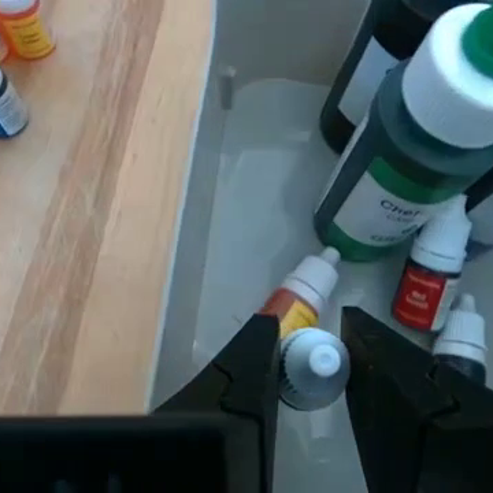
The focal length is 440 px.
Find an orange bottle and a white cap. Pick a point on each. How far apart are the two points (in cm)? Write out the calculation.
Orange bottle: at (32, 45), depth ≈ 18.1 cm
White cap: at (314, 362), depth ≈ 8.6 cm
Offset across the image ≈ 15.0 cm
Depth offset = 18.1 - 8.6 = 9.5 cm
Distance = √(offset across the image² + depth offset²) = √(15.0² + 9.5²) = 17.8 cm
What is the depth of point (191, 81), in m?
0.195
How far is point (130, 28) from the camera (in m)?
0.200
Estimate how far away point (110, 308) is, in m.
0.159
